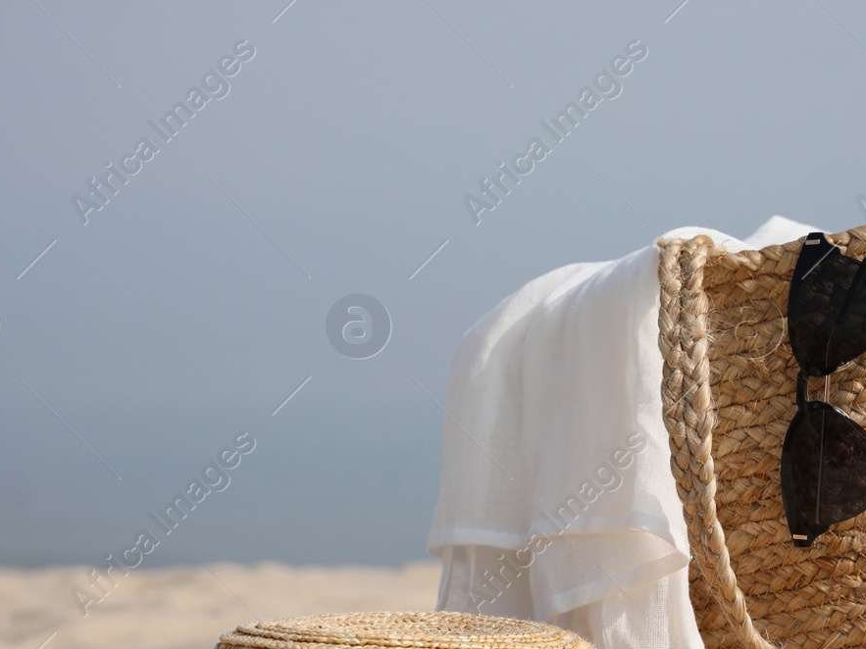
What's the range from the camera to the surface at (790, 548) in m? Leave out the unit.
0.871
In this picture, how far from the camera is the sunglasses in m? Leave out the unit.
0.833
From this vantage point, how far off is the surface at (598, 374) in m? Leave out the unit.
0.893
